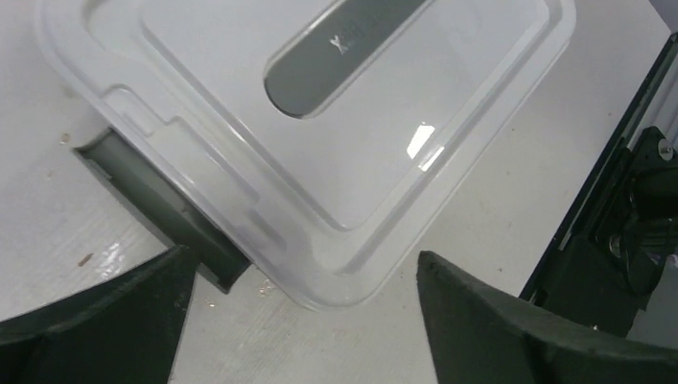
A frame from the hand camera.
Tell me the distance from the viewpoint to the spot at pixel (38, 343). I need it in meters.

0.065 meters

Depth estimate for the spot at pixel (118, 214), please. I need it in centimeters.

30.8 centimeters

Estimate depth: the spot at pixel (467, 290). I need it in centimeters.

10.0 centimeters

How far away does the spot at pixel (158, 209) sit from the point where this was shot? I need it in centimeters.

19.6 centimeters

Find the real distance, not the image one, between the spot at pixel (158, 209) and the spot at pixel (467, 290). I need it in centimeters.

15.3 centimeters

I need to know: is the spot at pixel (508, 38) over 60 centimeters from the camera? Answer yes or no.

No

